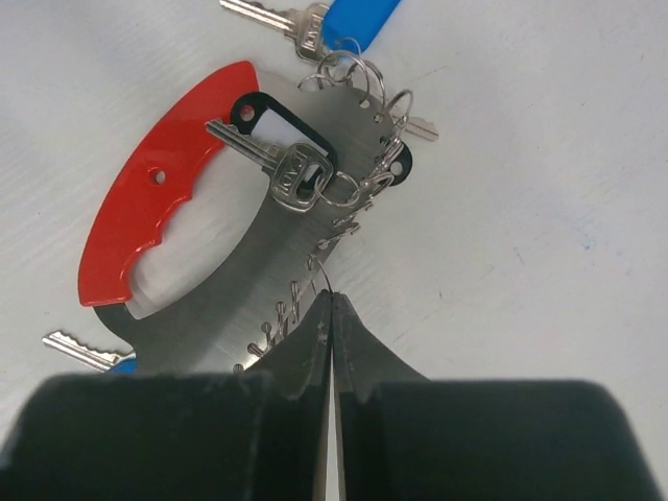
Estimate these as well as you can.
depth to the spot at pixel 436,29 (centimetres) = 18.8
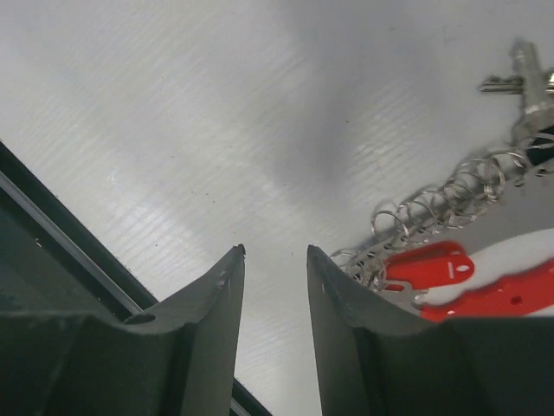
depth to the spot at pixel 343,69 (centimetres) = 15.9
